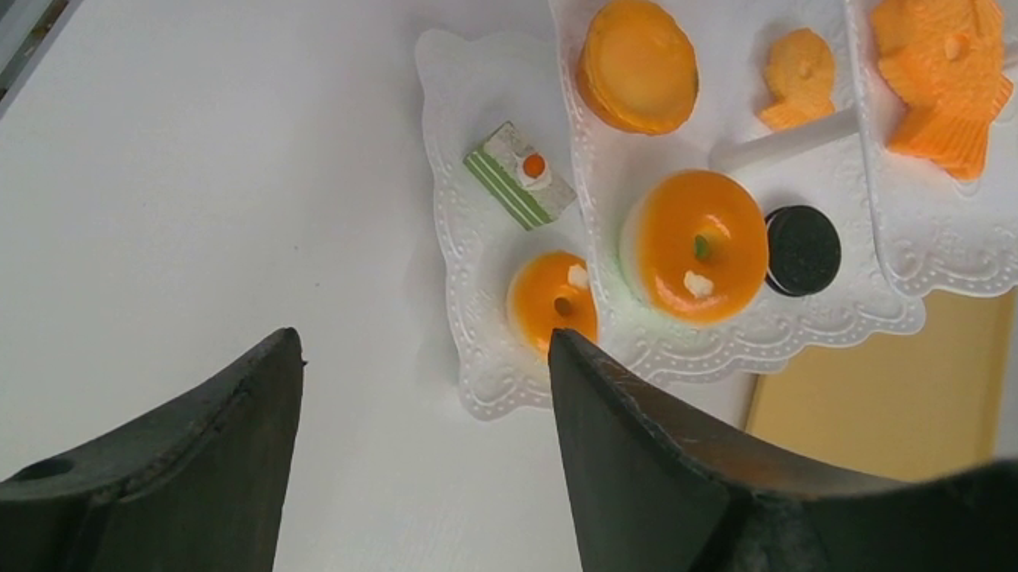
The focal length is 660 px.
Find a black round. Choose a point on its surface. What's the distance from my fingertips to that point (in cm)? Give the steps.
Where the fingertips would meet: pixel (425, 341), depth: about 14.9 cm
Black round: pixel (798, 227), depth: about 32.4 cm
Ahead = object depth - fingertip depth = 32.4 - 14.9 = 17.5 cm
Right of the fingertips: about 18.4 cm
Down from the fingertips: about -3.6 cm
Straight-line distance = sqrt(ahead^2 + right^2 + down^2) = sqrt(17.5^2 + 18.4^2 + (-3.6)^2) = 25.6 cm
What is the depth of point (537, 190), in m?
0.404
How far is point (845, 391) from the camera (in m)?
0.489
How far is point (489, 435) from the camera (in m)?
0.407
